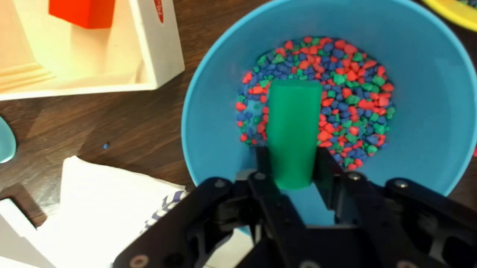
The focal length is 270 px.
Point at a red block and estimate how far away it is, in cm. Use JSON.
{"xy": [87, 11], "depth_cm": 18.2}
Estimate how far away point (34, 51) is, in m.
0.226
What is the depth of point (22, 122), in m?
0.259
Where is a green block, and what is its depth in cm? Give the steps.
Pixel: (294, 130)
Edges: (266, 133), (316, 136)
Apparent span = √((316 − 266)² + (136 − 133)²) = 50 px
Actual span ≈ 2.8 cm
Depth = focal length × actual span ÷ apparent span = 270 × 2.8 ÷ 50 = 15.1 cm
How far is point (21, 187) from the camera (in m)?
0.291
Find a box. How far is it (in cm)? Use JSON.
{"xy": [160, 48], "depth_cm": 17.4}
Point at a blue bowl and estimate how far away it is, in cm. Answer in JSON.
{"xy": [209, 123], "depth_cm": 19.5}
